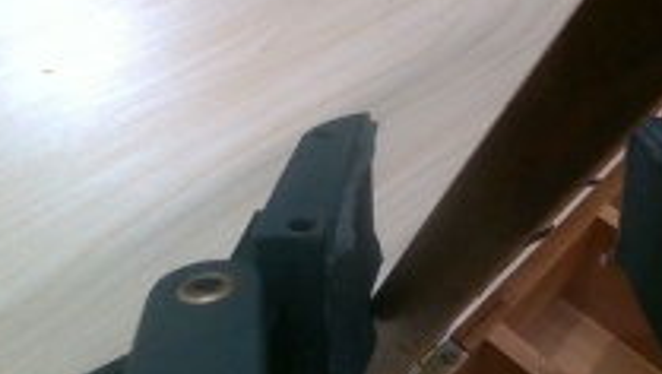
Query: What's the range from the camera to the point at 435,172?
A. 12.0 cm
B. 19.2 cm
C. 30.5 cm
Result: C
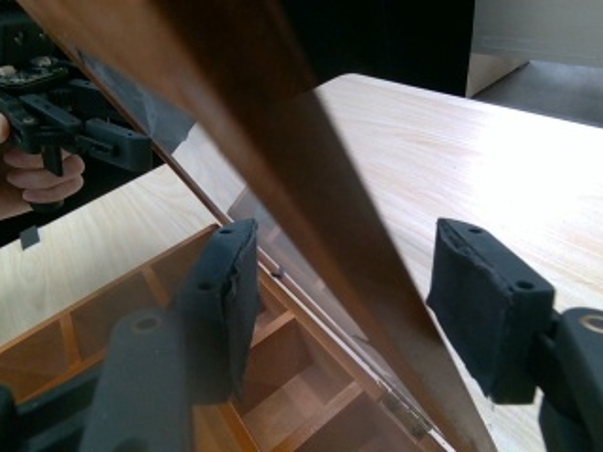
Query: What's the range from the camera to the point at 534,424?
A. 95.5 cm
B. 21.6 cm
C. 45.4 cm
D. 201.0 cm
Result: B
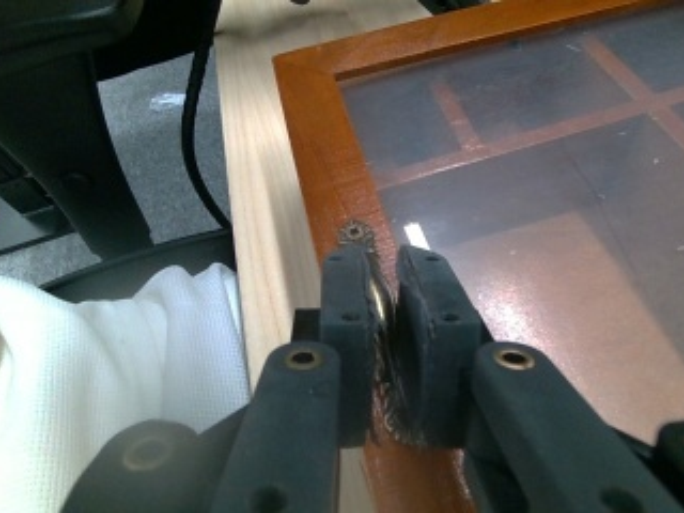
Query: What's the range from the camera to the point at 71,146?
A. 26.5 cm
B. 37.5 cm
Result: B
